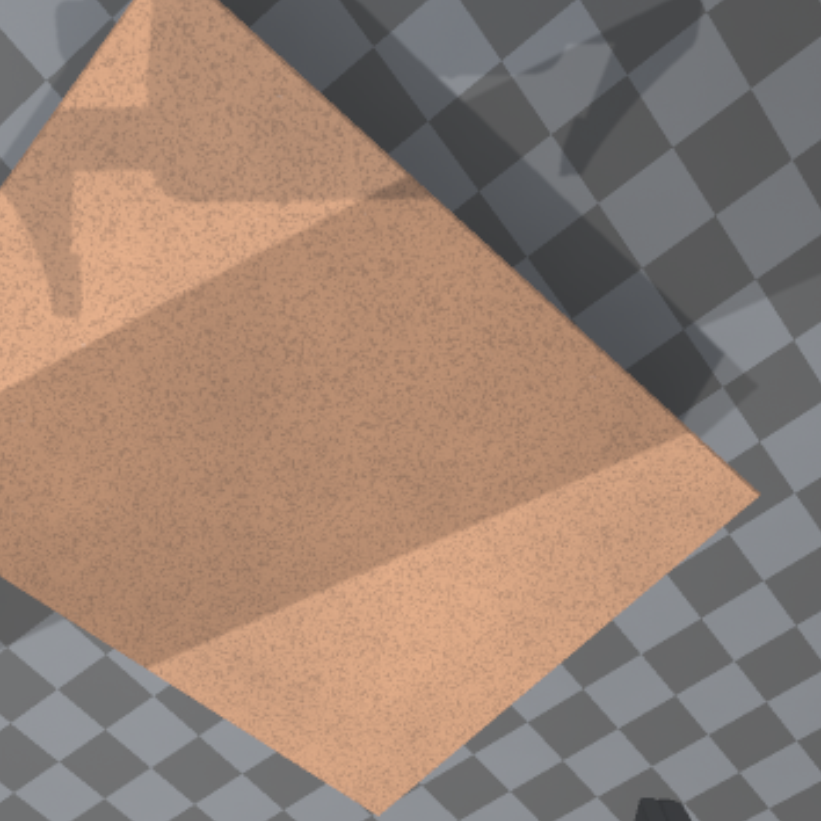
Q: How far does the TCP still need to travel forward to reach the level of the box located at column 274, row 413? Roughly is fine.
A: 4 inches
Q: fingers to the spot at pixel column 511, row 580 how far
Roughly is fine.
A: 5 inches
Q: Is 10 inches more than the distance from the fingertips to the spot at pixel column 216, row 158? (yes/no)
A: yes
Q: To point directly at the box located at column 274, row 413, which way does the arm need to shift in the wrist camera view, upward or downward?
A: up
